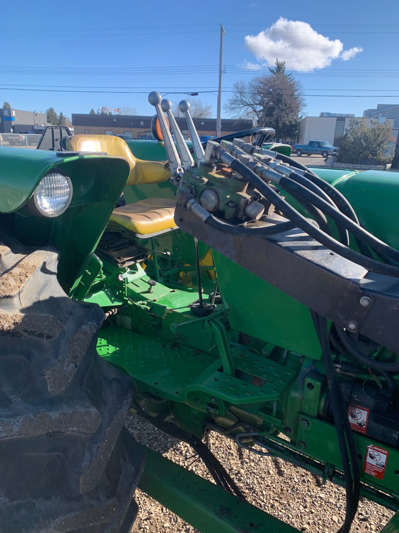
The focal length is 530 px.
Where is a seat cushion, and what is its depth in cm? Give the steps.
Position in the image: (145, 216)
Endpoints: (109, 220), (174, 213)
Size in the image = √((174 − 109)² + (220 − 213)²) = 65 px
Physical size ≈ 35.5 cm
Distance from the camera = focal length × physical size / size in the image = 530 × 35.5 / 65 = 289.5 cm
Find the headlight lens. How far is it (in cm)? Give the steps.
Position in the image: (53, 194)
Endpoints: (44, 216), (61, 174)
Size in the image = √((61 − 44)² + (216 − 174)²) = 45 px
Physical size ≈ 14.7 cm
Distance from the camera = focal length × physical size / size in the image = 530 × 14.7 / 45 = 173.1 cm
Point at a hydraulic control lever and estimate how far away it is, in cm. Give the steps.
Position in the image: (166, 139)
Endpoints: (152, 90), (177, 184)
Size in the image = √((177 − 152)² + (184 − 90)²) = 97 px
Physical size ≈ 34.3 cm
Distance from the camera = focal length × physical size / size in the image = 530 × 34.3 / 97 = 187.4 cm
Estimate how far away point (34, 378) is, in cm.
163.0
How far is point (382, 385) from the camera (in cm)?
179.9
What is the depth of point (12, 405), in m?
1.597
